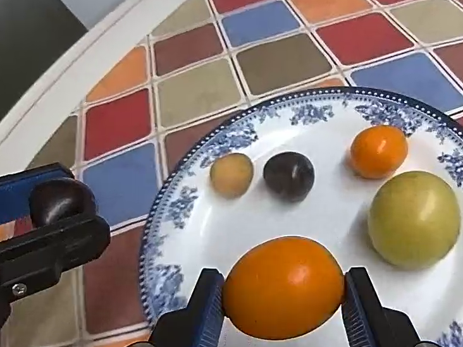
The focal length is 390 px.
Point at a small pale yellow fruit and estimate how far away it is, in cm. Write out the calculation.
Location: (233, 170)
Opposite edges: (231, 153), (231, 198)
Apparent size = 198 - 153 = 45 px
Real size: about 2.6 cm
Distance = focal length * real size / apparent size = 390 * 2.6 / 45 = 22.5 cm
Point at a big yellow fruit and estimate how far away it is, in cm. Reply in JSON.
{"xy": [415, 211], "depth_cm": 17.3}
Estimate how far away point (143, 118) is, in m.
0.310
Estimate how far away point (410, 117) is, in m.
0.243
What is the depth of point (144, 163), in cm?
28.0
